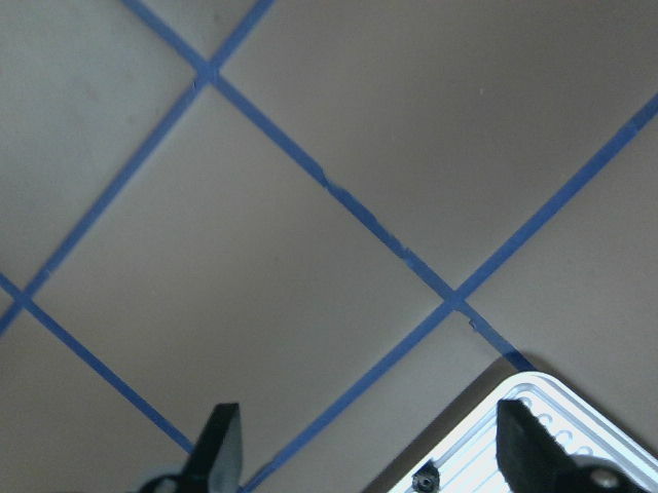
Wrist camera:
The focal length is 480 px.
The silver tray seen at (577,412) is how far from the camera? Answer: 34.6 cm
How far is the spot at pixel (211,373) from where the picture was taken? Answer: 37.8 cm
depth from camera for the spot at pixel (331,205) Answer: 34.2 cm
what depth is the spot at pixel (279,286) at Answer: 35.8 cm
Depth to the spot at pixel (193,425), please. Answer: 38.8 cm
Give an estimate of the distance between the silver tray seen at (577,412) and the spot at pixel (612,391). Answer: 2.9 cm
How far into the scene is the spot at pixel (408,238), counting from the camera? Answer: 34.1 cm
